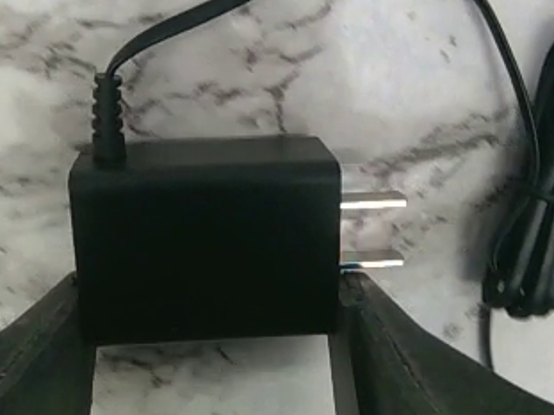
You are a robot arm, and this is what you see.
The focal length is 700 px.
The point at (182, 168) appears at a camera distance of 12.9 cm.
The distance separating the point at (535, 373) and the point at (182, 168) is roughly 10.7 cm.
As for the point at (535, 373) and the point at (515, 18), the farther away is the point at (535, 373).
By my estimate, the point at (237, 81) is 14.5 cm from the camera.
